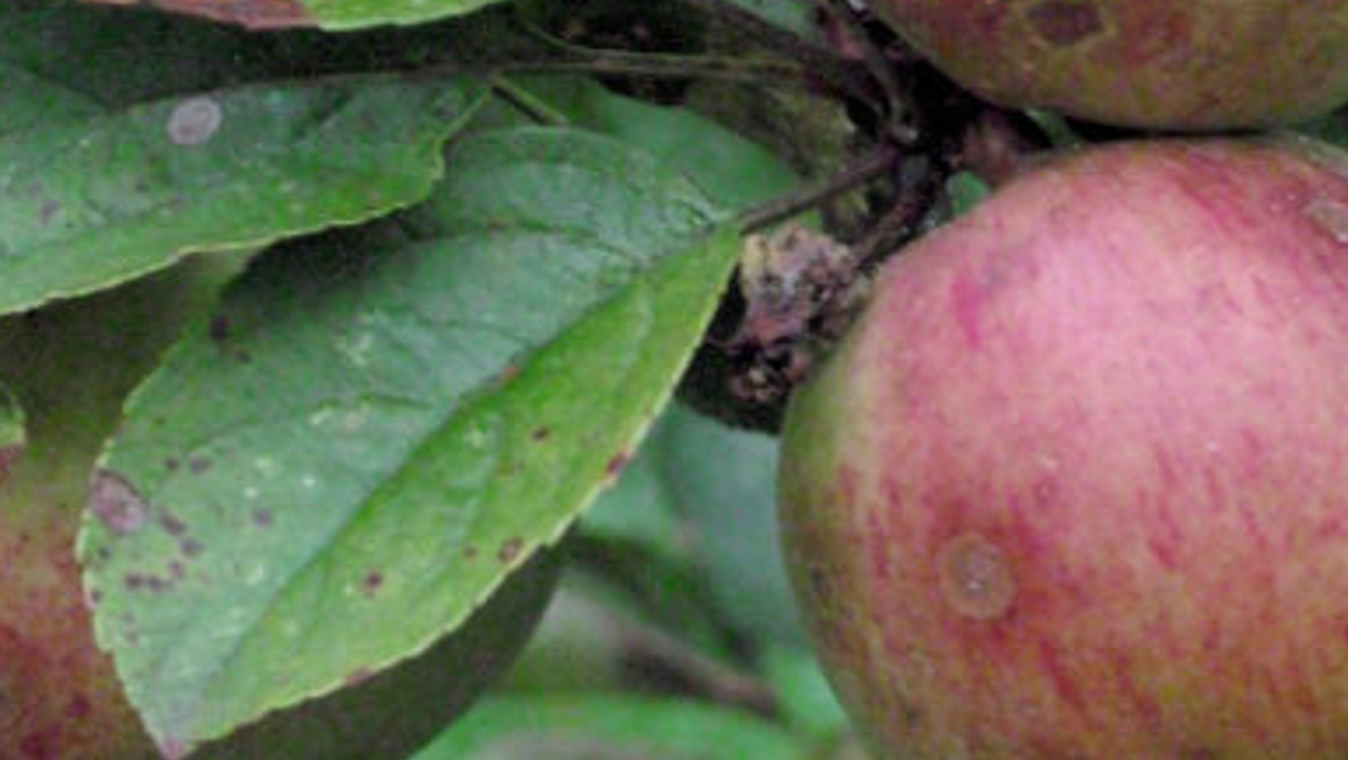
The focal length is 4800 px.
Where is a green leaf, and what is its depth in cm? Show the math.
Position in the image: (390, 425)
Edge pixels: (117, 663), (677, 180)
Size in pixels = sqrt((677 - 117)**2 + (663 - 180)**2) = 740 px
Real size ~ 6.5 cm
Distance from the camera = focal length * real size / size in pixels = 4800 * 6.5 / 740 = 42.2 cm
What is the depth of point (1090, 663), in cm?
41.7
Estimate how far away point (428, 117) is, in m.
0.441
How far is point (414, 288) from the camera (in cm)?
43.0
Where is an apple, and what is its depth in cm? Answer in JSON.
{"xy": [1171, 502], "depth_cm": 41.6}
